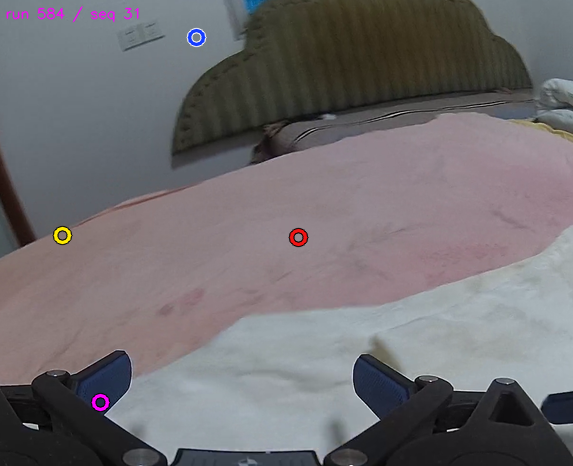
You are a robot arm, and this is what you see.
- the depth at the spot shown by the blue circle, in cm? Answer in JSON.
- {"result_cm": 123.2}
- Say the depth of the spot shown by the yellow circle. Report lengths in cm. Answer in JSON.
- {"result_cm": 56.3}
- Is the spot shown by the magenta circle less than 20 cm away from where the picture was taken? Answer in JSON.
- {"result": true}
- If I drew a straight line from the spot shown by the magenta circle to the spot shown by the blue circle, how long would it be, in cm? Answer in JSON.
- {"result_cm": 143.9}
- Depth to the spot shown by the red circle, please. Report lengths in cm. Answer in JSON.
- {"result_cm": 38.0}
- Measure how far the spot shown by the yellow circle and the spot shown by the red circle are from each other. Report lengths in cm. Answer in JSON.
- {"result_cm": 46.2}
